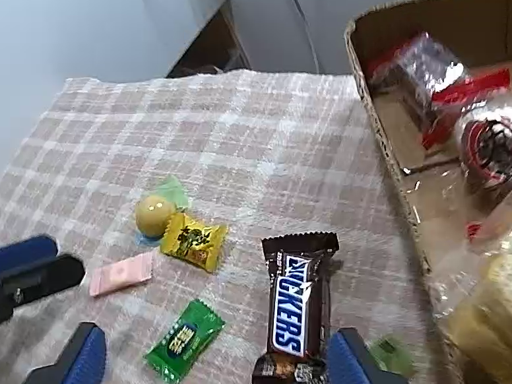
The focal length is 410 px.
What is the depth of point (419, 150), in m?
0.209
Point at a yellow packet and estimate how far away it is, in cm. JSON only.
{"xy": [192, 241], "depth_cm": 23.7}
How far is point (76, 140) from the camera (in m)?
0.365
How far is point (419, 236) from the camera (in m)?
0.132
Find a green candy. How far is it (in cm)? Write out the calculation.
Pixel: (185, 342)
Endpoints: (158, 375), (212, 309)
Apparent size = √((212 - 158)² + (375 - 309)²) = 85 px
Physical size ≈ 4.7 cm
Distance = focal length · physical size / apparent size = 410 · 4.7 / 85 = 22.7 cm
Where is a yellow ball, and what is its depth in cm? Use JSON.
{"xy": [155, 212], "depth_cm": 25.7}
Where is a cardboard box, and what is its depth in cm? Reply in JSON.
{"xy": [508, 9], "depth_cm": 18.6}
